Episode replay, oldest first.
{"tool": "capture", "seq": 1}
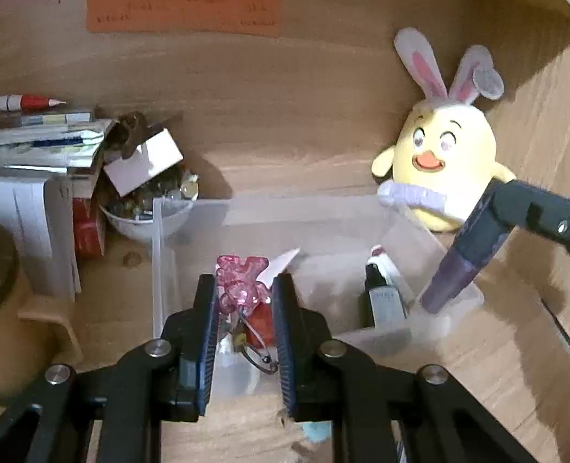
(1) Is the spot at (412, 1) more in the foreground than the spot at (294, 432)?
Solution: No
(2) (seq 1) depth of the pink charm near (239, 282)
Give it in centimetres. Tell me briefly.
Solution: Roughly 14.0 cm.
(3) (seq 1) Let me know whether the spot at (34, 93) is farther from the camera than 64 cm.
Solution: No
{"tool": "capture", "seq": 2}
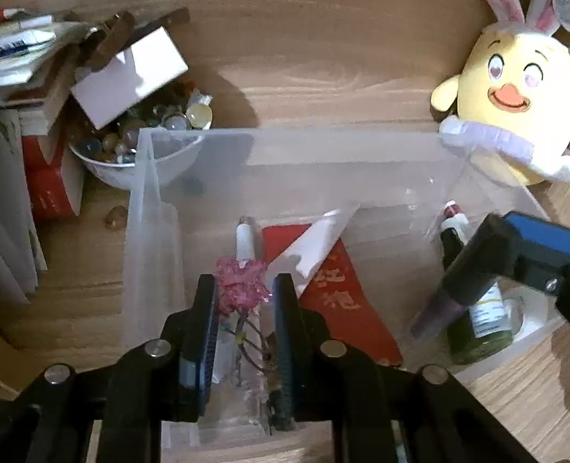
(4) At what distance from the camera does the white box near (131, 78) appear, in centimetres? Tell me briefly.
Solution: Somewhere near 17.5 cm.
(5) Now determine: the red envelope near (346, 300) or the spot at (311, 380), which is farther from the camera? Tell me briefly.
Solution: The more distant is the red envelope near (346, 300).
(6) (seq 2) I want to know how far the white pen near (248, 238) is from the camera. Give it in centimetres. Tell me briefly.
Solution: Close to 21.0 cm.
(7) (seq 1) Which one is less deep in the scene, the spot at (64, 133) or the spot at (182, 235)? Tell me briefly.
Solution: That's the spot at (64, 133).
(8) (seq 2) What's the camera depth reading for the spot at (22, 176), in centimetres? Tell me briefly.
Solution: It's about 14.9 cm away.
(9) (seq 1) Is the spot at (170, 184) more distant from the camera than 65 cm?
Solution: No
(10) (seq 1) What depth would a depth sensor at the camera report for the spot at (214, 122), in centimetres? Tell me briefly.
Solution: It's roughly 37.1 cm from the lens.
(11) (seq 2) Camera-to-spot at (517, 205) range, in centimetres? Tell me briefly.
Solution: Maybe 20.8 cm.
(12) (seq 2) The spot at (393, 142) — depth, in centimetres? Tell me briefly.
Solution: The depth is 21.8 cm.
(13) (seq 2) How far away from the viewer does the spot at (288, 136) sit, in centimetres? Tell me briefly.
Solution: Close to 19.2 cm.
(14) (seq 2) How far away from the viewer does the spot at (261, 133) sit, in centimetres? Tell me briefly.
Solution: The spot at (261, 133) sits about 18.7 cm away.
